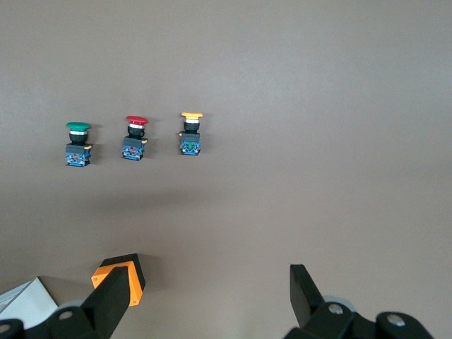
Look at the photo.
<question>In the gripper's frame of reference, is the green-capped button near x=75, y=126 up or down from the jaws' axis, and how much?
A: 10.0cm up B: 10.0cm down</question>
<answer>A</answer>
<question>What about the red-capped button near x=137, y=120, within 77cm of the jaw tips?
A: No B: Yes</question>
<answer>B</answer>
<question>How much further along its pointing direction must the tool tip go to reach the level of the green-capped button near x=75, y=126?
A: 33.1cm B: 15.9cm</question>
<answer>A</answer>
